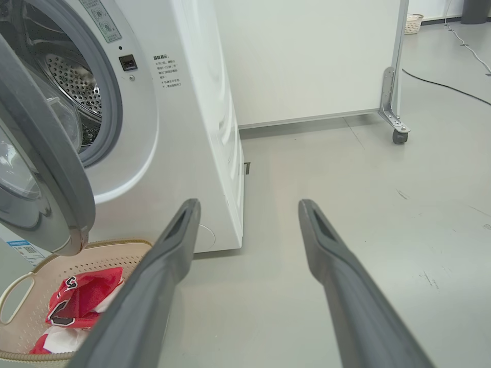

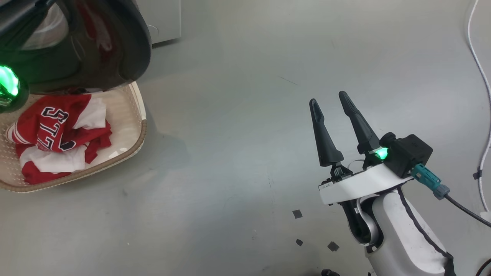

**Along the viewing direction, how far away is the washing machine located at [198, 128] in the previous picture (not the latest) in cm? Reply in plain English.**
I'd say 39.7 centimetres.

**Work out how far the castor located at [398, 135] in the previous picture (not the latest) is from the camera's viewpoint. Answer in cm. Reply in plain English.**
Estimated at 87.6 centimetres.

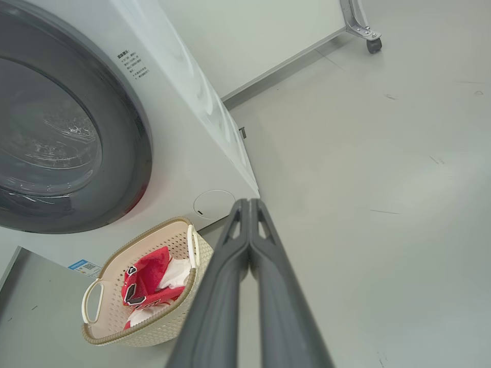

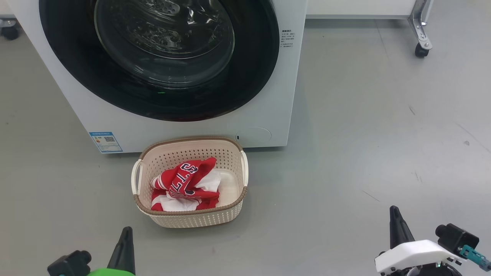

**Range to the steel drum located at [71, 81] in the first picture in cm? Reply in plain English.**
I'd say 70.3 centimetres.

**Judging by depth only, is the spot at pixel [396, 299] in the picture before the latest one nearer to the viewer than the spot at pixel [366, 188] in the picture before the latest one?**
Yes.

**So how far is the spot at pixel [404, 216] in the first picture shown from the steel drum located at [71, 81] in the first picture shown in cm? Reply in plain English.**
Looks like 97.9 centimetres.

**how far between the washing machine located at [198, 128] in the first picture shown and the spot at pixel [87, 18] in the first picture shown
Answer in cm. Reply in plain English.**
It's about 20.3 centimetres.

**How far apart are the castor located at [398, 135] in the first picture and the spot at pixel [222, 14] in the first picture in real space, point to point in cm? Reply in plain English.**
Estimated: 70.9 centimetres.

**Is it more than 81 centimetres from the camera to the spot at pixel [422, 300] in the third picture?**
No.

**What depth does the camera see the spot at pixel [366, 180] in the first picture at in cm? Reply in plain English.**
76.9 centimetres from the camera.

